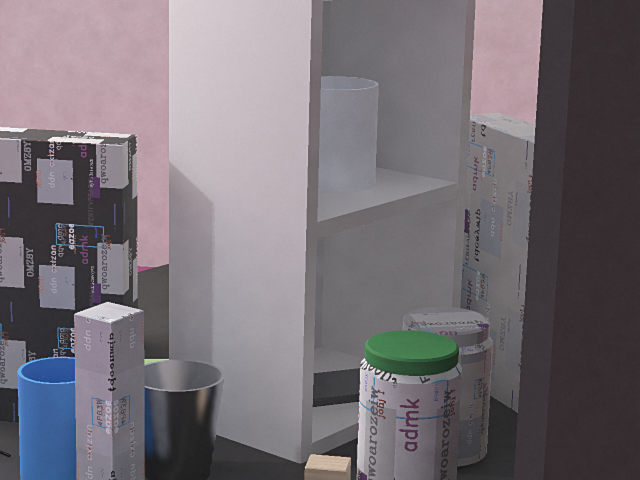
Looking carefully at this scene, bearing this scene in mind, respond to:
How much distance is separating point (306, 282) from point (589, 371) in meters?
0.511

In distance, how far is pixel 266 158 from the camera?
1.422 metres

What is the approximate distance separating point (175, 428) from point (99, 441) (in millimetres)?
85

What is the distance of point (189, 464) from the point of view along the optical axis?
55.24 inches

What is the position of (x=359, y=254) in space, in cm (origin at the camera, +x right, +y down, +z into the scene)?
(4.2, 1.5, 168.4)

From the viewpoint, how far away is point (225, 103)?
1.441 m

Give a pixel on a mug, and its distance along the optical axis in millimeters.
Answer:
[47, 419], 1362 millimeters

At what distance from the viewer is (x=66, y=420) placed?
53.72 inches

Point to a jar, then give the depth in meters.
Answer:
(409,407), 1.317 meters

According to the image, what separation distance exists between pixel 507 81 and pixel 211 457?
134.35 inches

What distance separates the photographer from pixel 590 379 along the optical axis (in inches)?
37.23

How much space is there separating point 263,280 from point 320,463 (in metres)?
0.187

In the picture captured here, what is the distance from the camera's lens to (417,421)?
1321 mm

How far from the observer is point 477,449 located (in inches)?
57.54

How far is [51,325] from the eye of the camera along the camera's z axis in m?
1.516

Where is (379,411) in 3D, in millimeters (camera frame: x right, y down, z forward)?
(50, 143, 1328)

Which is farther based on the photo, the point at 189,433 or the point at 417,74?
the point at 417,74

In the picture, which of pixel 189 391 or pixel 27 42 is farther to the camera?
pixel 27 42

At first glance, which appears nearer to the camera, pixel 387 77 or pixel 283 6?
pixel 283 6
